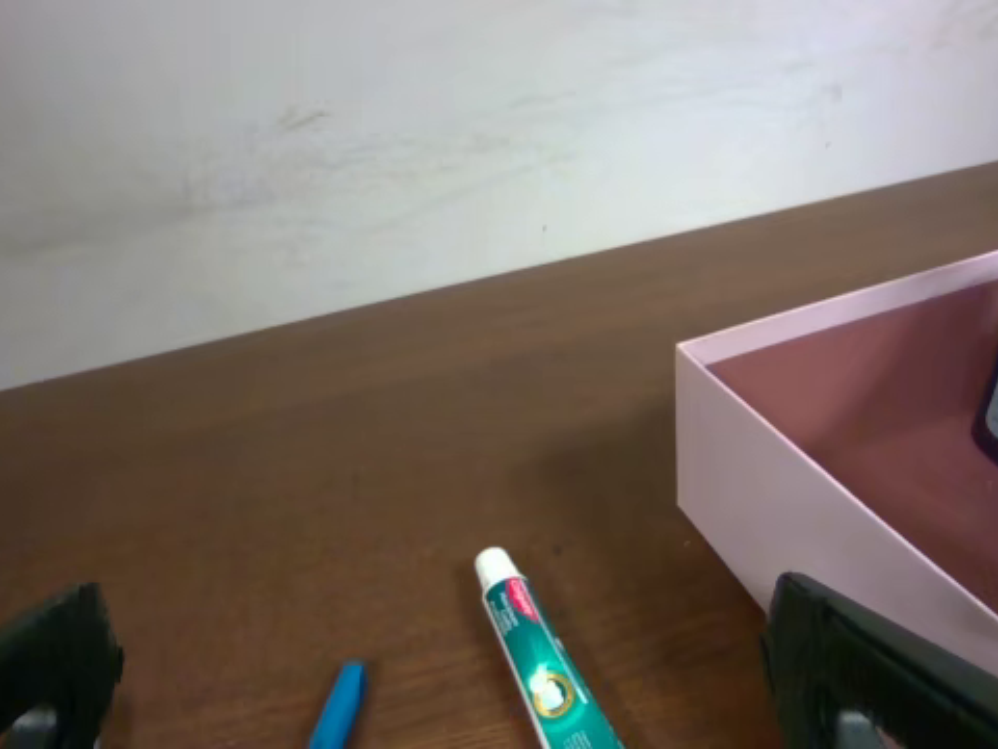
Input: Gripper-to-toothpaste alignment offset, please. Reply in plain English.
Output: Just 3.9 centimetres to the right and 13.6 centimetres down.
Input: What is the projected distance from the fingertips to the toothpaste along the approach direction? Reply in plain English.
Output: Approximately 9.8 centimetres.
